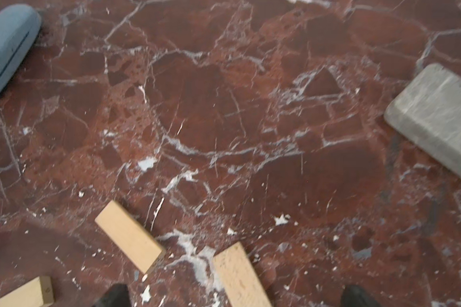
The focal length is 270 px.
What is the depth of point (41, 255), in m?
0.277
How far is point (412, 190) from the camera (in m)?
0.259
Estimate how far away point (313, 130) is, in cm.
29.5
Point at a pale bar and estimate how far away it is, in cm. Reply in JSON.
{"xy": [242, 286], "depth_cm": 23.0}
